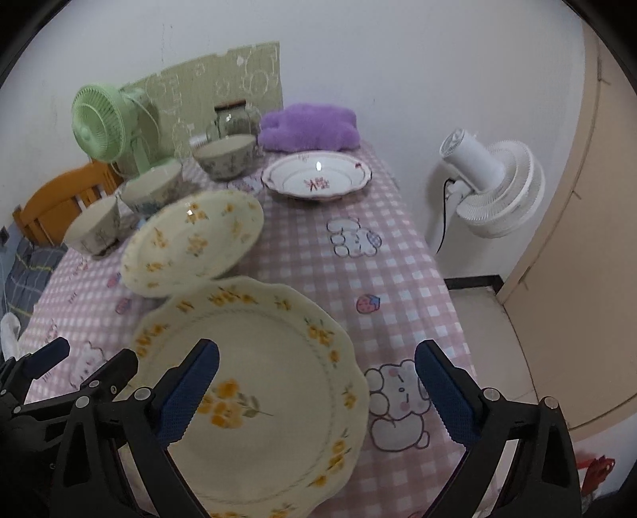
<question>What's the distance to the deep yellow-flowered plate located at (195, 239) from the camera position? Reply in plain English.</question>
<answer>In this image, the depth of the deep yellow-flowered plate located at (195, 239) is roughly 12.2 in.</answer>
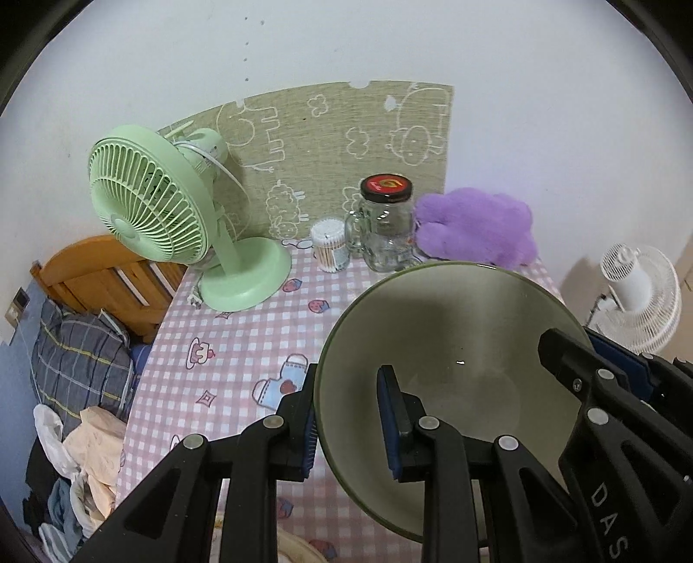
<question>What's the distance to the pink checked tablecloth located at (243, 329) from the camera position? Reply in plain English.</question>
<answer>In this image, the depth of the pink checked tablecloth located at (243, 329) is roughly 14.7 in.</answer>
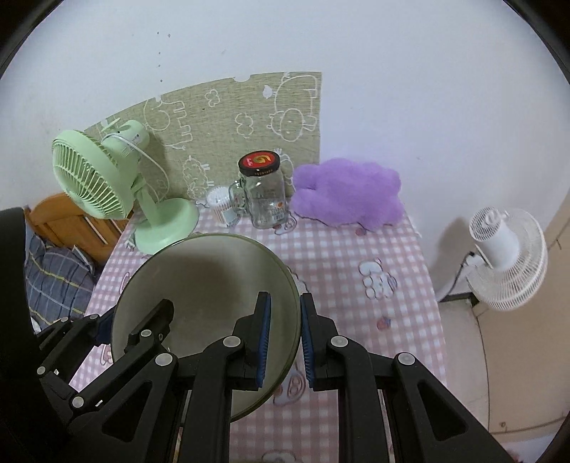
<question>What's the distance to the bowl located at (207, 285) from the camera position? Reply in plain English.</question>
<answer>In this image, the depth of the bowl located at (207, 285) is roughly 6.2 in.</answer>
